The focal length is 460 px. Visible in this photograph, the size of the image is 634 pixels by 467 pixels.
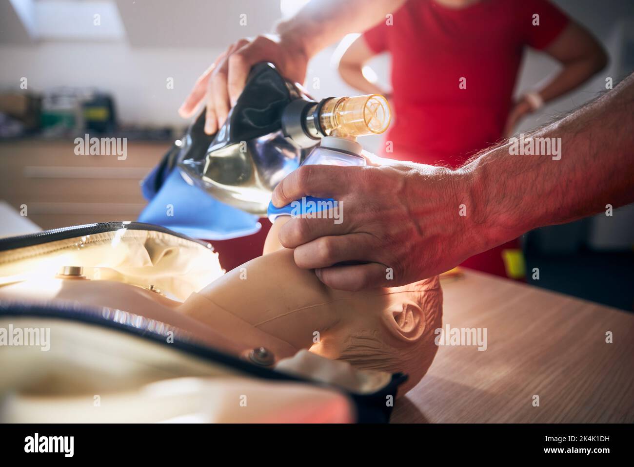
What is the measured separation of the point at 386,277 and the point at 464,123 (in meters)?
1.03

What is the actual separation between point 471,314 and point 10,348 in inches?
26.7

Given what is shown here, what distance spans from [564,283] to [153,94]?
9.89 feet

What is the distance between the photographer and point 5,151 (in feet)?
8.58

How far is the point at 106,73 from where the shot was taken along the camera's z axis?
3.08 metres

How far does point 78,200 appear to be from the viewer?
2.68 m

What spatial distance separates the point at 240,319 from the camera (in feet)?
1.41

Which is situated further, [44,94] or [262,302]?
[44,94]

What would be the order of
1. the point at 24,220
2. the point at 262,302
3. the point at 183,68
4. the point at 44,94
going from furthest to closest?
the point at 44,94
the point at 183,68
the point at 24,220
the point at 262,302

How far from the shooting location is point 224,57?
657 mm

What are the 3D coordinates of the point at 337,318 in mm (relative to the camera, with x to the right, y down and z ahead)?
(21, 87, 468)

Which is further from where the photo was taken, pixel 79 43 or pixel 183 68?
pixel 79 43

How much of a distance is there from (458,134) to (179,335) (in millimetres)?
1242

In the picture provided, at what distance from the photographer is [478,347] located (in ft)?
2.19

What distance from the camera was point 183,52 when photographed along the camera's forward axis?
76cm

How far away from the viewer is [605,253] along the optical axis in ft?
12.6

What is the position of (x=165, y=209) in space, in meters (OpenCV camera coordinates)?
(-0.24, -0.04, 0.71)

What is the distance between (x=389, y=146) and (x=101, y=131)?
217cm

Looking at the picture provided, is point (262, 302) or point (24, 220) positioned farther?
point (24, 220)

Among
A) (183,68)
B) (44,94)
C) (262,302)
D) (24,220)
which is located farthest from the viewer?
(44,94)

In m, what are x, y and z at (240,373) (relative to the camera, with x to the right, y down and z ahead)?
(-0.05, 0.08, 0.28)

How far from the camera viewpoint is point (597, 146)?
17.4 inches

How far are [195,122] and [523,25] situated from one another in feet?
3.71
